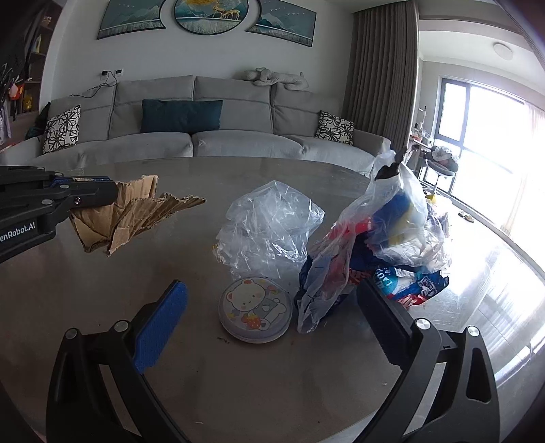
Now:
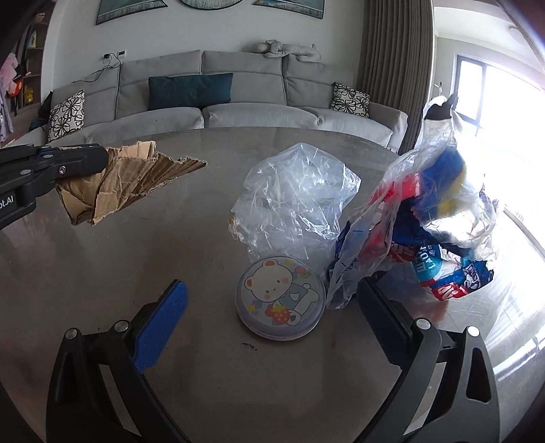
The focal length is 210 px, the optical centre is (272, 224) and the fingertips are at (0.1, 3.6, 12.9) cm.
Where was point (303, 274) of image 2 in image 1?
[274, 291]
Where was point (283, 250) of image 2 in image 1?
[259, 271]
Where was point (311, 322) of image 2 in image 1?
[278, 329]
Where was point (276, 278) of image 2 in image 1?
[251, 293]
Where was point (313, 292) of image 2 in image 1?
[282, 306]
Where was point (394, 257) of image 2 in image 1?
[353, 281]
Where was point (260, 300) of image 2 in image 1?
[237, 309]
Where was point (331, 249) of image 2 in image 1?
[298, 274]
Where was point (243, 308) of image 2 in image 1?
[224, 316]
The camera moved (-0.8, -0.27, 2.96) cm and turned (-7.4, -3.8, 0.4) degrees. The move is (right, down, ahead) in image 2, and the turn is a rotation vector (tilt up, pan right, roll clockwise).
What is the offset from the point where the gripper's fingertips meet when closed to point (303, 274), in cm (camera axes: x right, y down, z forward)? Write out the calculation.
Same point in image 1: (274, 291)
Lens distortion: too large to triangulate
Depth: about 13.1 cm
Right of the camera = (x - centre x) * depth / focal length = (303 - 272) * 13.1 / 210 = 1.9 cm
Down from the camera = (y - centre y) * depth / focal length = (274 - 224) * 13.1 / 210 = 3.1 cm
Offset = (right, down, depth) - fingertips = (1.9, 3.1, 13.1) - (0.1, 3.6, 12.9) = (1.8, -0.5, 0.2) cm
Between the fingers? yes
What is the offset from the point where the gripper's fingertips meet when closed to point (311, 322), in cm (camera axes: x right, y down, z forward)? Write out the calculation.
Same point in image 1: (278, 329)
Lens distortion: small
With the camera's turn undone = (278, 329) rotated by (7.4, 3.8, -0.4) degrees = (292, 297)
Disparity in y = 297 - 322 = -25 px
Pixels from centre = 297 - 224 = 73 px
Depth = (focal length * move down - pixels from centre * move ahead) / disparity = (210 * (-0.27) - 73 * 2.96) / (-25) = (-56.7 - 216.08) / (-25) = -272.78 / (-25) = 10.9 cm
Right of the camera: about 2.2 cm
Down from the camera: about 5.6 cm
Offset = (right, down, depth) - fingertips = (2.2, 5.6, 10.9) - (0.1, 3.6, 12.9) = (2.1, 2.0, -2.0) cm
Between the fingers? maybe
